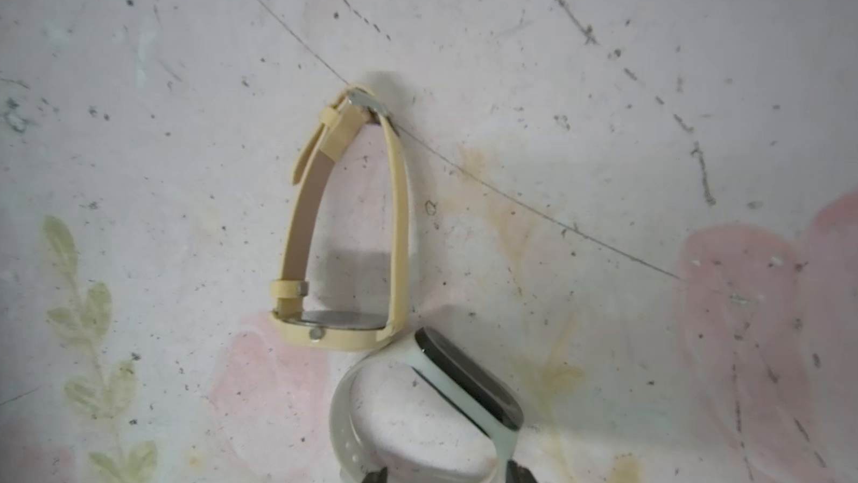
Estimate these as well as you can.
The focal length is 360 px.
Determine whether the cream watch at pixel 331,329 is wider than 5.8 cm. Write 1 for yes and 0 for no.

0

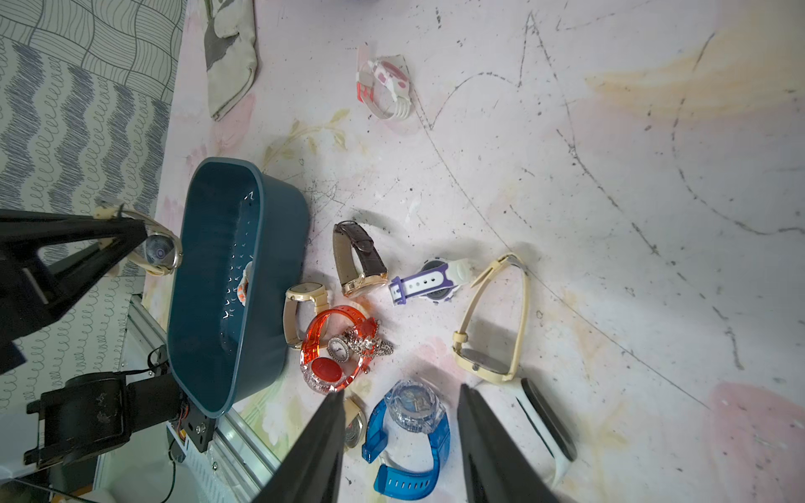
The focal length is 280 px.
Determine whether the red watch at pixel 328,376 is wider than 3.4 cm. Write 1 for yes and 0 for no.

1

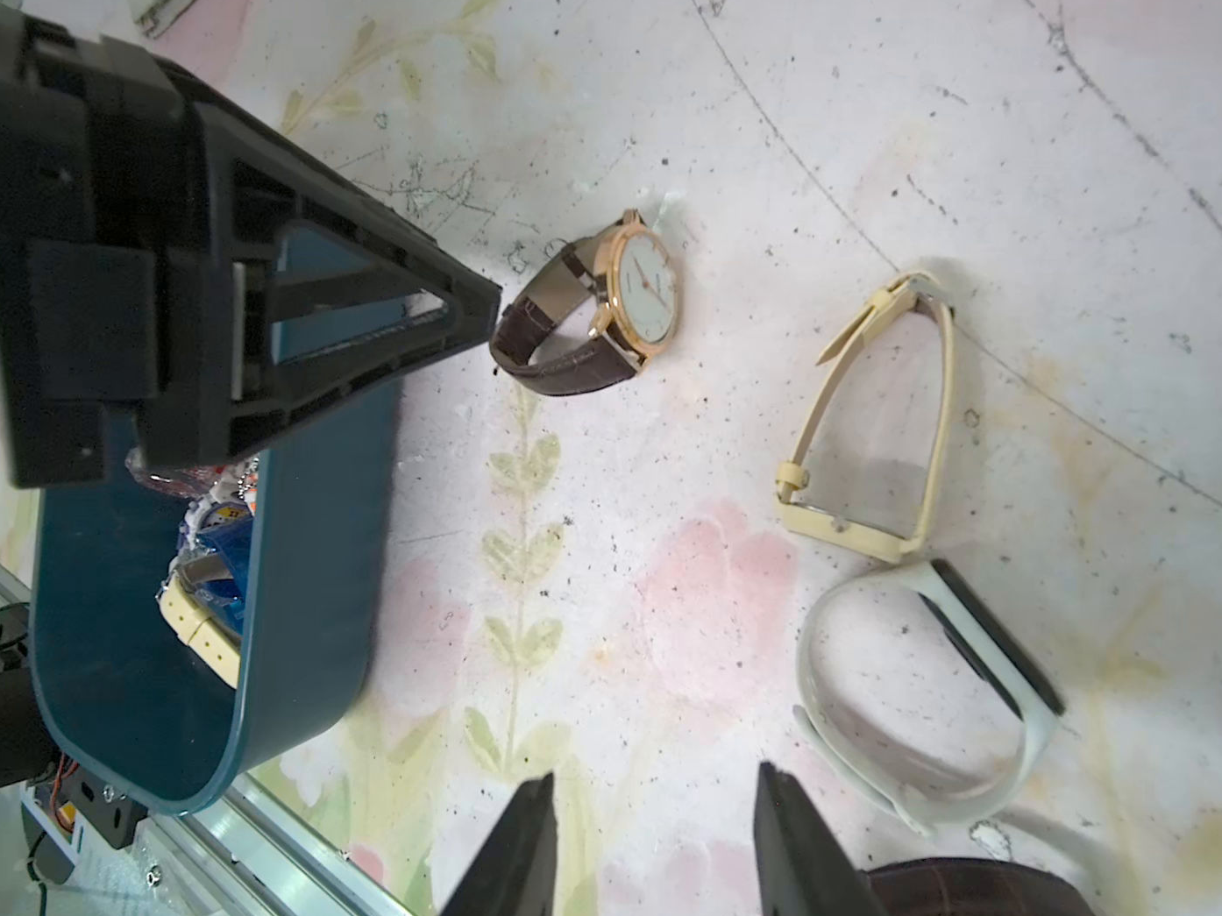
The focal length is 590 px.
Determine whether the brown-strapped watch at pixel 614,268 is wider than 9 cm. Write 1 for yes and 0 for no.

0

